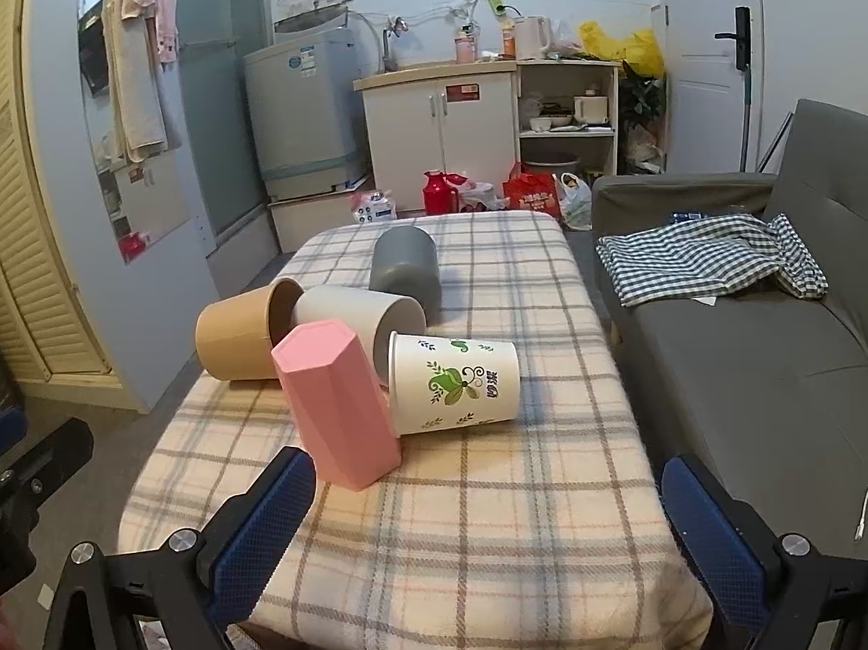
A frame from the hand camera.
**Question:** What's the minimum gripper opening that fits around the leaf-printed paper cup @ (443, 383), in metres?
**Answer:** The estimated width of the leaf-printed paper cup @ (443, 383) is 0.056 m.

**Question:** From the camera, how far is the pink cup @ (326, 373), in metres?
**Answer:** The pink cup @ (326, 373) appears at a camera distance of 0.204 m.

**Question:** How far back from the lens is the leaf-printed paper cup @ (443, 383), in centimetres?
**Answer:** The range from the camera to the leaf-printed paper cup @ (443, 383) is 24.9 cm.

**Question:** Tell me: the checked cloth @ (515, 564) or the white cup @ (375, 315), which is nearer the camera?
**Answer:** Measured from the camera, the closer of the checked cloth @ (515, 564) and the white cup @ (375, 315) is the checked cloth.

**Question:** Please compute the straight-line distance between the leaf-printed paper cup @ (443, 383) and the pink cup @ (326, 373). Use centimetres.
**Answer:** The distance from the leaf-printed paper cup @ (443, 383) to the pink cup @ (326, 373) is 7.3 cm.

